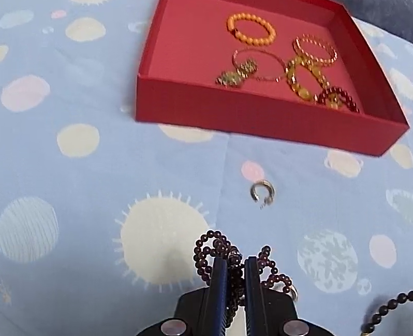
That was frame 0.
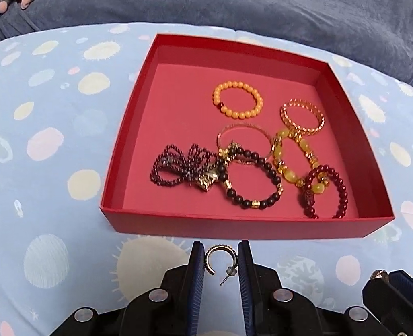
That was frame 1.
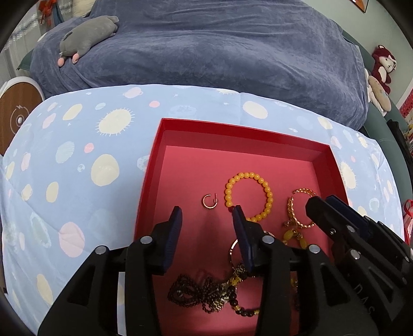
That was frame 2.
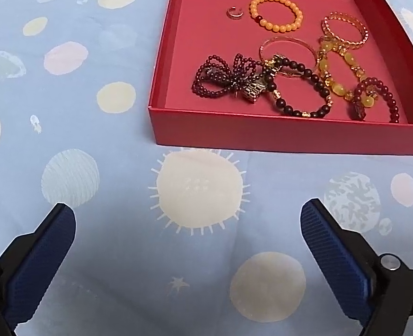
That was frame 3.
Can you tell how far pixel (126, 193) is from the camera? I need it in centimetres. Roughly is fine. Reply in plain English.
Looks like 20 cm.

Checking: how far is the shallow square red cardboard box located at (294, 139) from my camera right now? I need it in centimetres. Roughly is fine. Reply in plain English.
About 20 cm from the camera.

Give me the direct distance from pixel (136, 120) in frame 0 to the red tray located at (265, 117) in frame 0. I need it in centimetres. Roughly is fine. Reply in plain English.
10 cm

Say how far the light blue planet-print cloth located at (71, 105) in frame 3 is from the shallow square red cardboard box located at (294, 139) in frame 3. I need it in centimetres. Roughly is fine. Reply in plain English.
Estimated: 18 cm.

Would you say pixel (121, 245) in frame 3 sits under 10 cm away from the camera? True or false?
False

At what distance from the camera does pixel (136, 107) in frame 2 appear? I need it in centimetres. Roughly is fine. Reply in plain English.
Pixel (136, 107) in frame 2 sits about 24 cm away.

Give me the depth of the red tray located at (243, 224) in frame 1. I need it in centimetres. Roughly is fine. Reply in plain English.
I'd estimate 17 cm.

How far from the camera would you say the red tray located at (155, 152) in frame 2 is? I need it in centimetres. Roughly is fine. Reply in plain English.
Maybe 15 cm.

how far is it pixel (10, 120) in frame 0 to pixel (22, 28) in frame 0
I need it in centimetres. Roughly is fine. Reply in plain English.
I get 15 cm.

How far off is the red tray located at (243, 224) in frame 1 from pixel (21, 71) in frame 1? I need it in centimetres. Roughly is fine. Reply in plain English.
About 42 cm apart.

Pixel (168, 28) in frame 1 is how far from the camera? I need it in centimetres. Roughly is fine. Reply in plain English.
Maybe 40 cm.

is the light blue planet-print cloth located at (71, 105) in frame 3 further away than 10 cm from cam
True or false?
True

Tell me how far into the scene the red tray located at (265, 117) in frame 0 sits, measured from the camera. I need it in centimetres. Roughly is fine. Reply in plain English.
Its depth is about 25 cm.

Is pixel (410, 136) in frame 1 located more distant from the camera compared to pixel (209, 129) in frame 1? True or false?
True

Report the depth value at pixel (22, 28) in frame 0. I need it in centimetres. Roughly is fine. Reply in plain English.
30 cm, roughly.

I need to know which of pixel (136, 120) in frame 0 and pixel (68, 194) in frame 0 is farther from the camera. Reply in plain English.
Pixel (136, 120) in frame 0 is further away.

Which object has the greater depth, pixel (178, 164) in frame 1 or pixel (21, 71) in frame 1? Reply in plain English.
Pixel (21, 71) in frame 1 is further.

